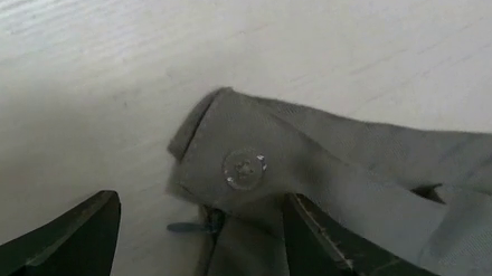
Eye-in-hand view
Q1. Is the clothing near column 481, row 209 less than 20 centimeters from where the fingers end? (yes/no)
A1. Yes

